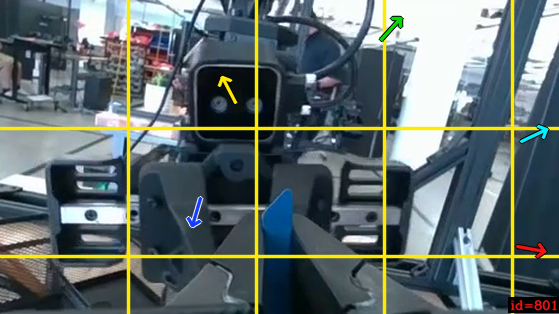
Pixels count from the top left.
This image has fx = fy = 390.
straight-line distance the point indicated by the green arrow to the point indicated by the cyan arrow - 2.304 meters
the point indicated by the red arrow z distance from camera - 2.476 meters
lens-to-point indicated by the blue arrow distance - 0.166 meters
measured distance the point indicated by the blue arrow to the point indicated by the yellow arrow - 0.077 meters
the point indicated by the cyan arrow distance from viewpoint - 2.539 meters
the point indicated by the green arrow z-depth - 4.378 meters
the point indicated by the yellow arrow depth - 0.196 meters
